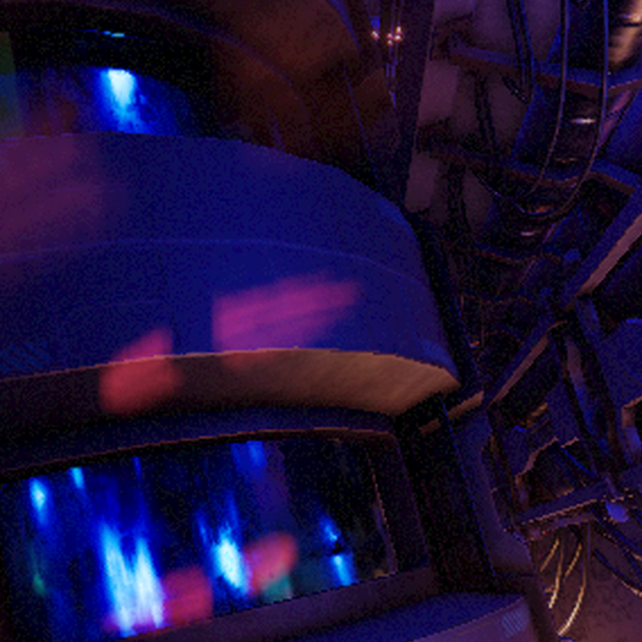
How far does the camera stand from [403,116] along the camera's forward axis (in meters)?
9.41

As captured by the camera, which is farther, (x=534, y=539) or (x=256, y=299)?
(x=534, y=539)

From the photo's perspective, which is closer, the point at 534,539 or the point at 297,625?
the point at 297,625

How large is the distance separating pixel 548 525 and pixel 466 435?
709 cm

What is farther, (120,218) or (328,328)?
(328,328)

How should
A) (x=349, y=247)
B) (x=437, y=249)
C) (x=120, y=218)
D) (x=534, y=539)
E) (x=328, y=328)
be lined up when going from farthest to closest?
(x=534, y=539), (x=437, y=249), (x=349, y=247), (x=328, y=328), (x=120, y=218)

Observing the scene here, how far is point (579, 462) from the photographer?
10.8 meters

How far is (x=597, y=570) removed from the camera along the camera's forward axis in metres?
23.1

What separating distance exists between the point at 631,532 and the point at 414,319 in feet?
70.5

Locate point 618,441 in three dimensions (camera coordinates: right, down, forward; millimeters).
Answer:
(3289, 1452, 8635)

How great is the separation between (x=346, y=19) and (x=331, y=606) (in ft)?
16.1

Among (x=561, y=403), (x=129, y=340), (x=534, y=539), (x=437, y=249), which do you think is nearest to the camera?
(x=129, y=340)

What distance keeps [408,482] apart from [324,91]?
3.53 m

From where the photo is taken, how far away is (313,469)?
15.8 feet

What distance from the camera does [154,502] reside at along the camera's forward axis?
4034mm

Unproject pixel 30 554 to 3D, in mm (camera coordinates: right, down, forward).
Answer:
(-1651, 1318, 3757)

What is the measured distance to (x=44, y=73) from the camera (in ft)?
16.4

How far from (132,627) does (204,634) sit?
433mm

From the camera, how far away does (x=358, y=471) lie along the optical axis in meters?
5.29

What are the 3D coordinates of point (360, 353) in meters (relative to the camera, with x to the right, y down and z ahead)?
(0.22, 0.23, 4.51)

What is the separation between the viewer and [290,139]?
6.64m

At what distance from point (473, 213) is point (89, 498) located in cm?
872

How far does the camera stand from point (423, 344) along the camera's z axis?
17.1 ft
